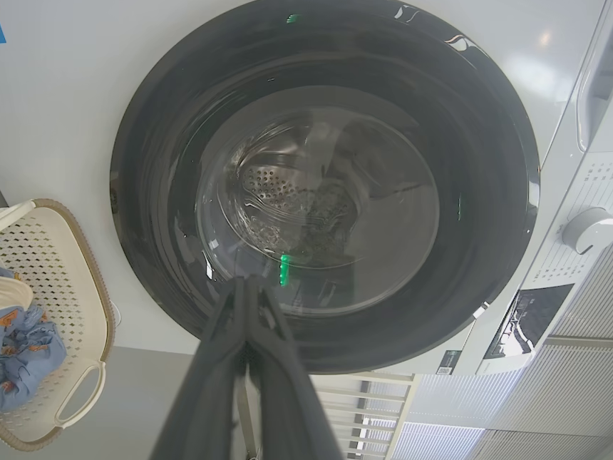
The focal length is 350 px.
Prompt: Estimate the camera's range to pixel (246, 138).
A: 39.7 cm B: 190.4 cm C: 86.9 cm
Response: A

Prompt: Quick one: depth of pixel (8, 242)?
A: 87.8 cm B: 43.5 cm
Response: B

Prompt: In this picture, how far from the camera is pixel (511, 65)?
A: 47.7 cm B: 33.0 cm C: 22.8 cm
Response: B

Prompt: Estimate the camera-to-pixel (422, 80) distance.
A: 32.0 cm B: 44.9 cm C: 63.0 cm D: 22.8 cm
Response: A

